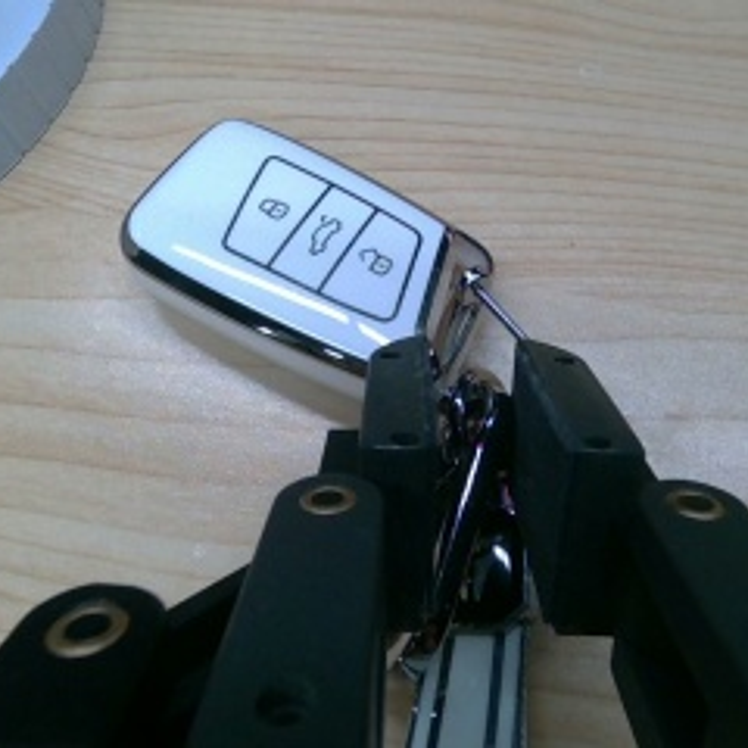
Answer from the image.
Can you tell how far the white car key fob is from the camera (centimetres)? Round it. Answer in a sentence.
It's roughly 12 centimetres from the lens.

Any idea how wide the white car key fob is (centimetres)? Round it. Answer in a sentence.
I'd say 4 centimetres.

